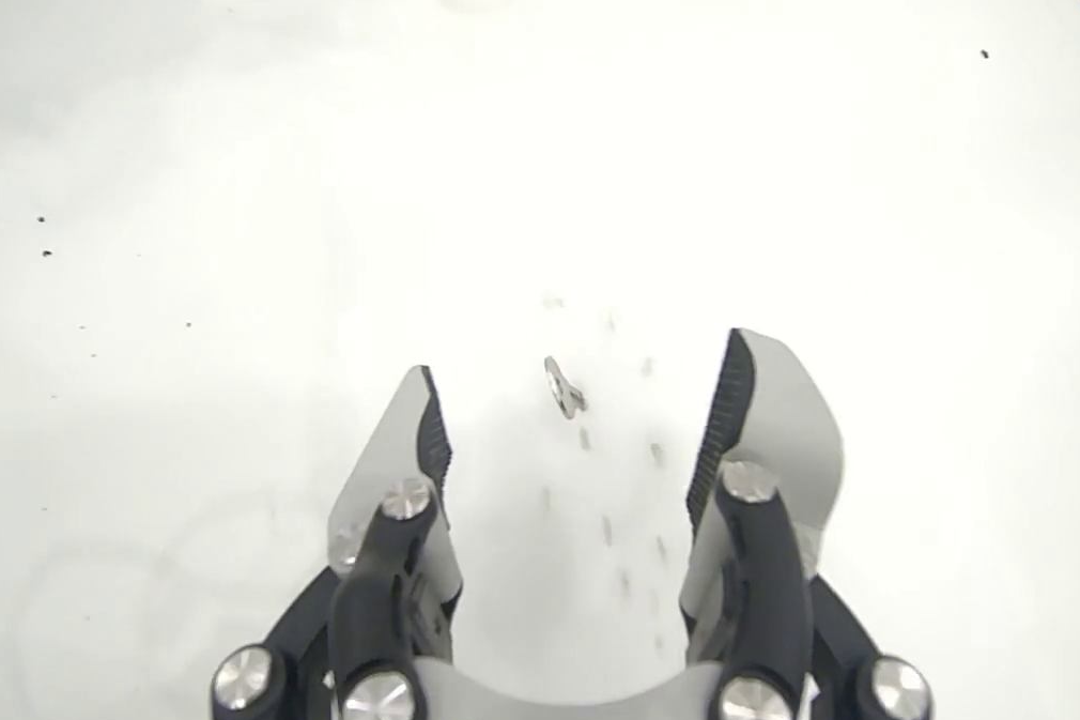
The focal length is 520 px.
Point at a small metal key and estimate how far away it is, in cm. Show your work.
Position in the image: (566, 384)
Opposite edges: (547, 358), (577, 412)
Apparent size = √((577 − 547)² + (412 − 358)²) = 62 px
True size ≈ 2.1 cm
Depth = focal length × true size / apparent size = 520 × 2.1 / 62 = 17.6 cm
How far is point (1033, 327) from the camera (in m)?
0.188
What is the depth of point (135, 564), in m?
0.159
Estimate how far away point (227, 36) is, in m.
0.219
